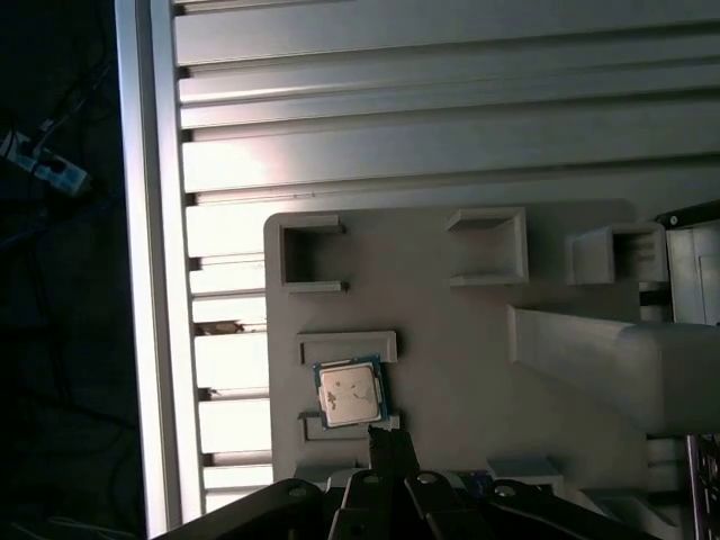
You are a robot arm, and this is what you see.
How far are the surface at [667, 171] and the surface at [525, 37] from each other?
Answer:
11.8 cm
How far off is the surface at [704, 183] from whoever took this picture?
Answer:
26.4 cm
the depth at the surface at [667, 171]?
Answer:
26.5 cm
Depth to the surface at [137, 201], please.
Answer:
27.2 cm
I need the actual distance from the surface at [704, 183] to the surface at [378, 329], not the on-screen one.
Answer:
21.4 cm
From where this photo was taken, how far away is the surface at [410, 245]?
Answer:
26.1 cm
How far is the surface at [525, 37] from me, looking through this camera?
Answer:
26.9 cm
